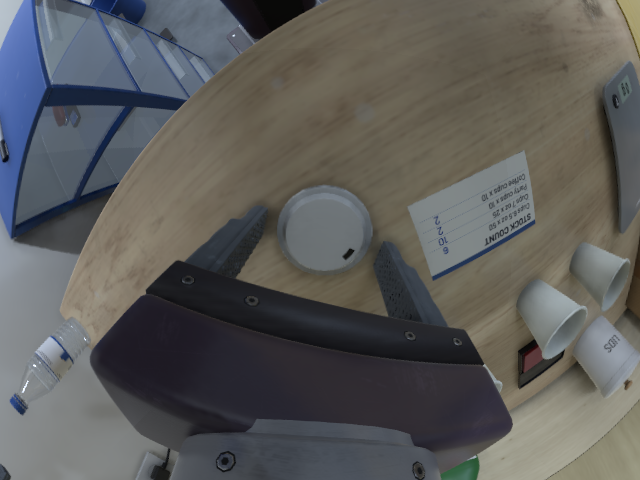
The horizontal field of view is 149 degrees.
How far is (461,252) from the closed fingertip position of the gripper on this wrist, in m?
0.123

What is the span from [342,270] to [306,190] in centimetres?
7.0

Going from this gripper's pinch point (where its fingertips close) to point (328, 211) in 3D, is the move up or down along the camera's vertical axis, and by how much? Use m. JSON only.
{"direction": "up", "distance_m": 0.019}

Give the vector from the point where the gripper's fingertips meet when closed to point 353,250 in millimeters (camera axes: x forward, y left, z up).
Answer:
(8, -25, -10)

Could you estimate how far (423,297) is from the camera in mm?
118

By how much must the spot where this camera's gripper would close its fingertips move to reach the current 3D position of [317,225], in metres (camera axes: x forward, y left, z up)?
(-0.009, 0.004, 0.009)

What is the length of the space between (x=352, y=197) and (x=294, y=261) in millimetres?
68

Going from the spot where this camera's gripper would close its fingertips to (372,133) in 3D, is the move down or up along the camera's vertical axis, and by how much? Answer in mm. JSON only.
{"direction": "up", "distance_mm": 73}

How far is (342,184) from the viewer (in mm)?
173

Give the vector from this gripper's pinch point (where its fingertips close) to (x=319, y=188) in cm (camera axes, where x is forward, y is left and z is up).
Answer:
(-1.5, 0.2, 3.5)

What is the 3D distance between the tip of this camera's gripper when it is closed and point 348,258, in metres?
0.025

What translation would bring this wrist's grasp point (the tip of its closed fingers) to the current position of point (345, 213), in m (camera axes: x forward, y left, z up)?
(-0.013, -0.016, 0.018)

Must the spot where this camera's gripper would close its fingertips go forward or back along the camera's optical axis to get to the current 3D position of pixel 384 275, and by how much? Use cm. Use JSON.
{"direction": "back", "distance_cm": 2.3}

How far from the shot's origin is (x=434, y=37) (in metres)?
0.124

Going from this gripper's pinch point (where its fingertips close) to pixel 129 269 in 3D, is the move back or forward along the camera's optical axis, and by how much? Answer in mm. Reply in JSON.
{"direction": "forward", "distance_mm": 26}

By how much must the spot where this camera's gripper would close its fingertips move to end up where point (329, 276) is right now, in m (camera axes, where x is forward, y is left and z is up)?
(0.018, -0.006, -0.032)

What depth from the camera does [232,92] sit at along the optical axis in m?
0.148

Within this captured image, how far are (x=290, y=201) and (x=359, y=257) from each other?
69 mm

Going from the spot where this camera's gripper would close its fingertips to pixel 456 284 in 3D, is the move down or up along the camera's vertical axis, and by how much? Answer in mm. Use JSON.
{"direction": "down", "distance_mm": 44}

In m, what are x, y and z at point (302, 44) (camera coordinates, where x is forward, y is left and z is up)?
(0.133, 0.012, 0.137)
